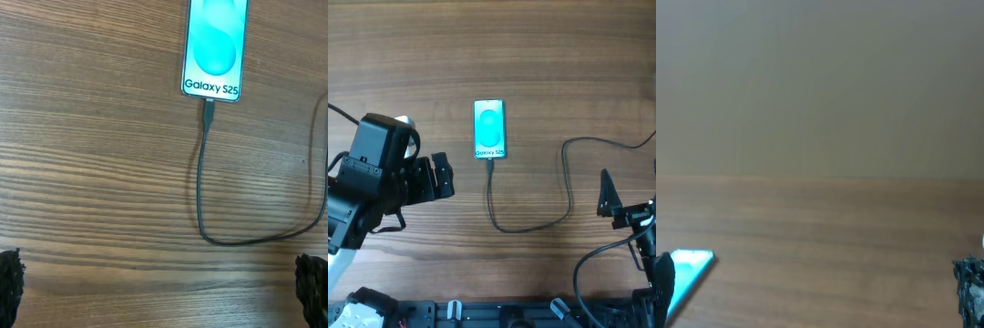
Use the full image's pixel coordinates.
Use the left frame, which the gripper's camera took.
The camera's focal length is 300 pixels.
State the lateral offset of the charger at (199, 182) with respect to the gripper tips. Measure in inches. 1.5 in to the right
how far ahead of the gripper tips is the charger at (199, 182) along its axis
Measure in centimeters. around 22.5 cm
